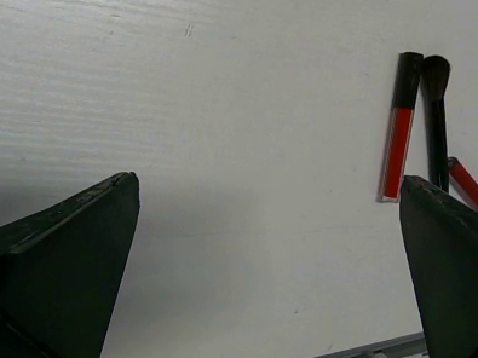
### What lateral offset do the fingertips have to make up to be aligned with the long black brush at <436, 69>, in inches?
4.4 in to the right, roughly.

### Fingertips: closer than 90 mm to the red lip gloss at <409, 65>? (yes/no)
no

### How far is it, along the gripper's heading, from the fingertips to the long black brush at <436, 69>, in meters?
Estimated 0.165 m.

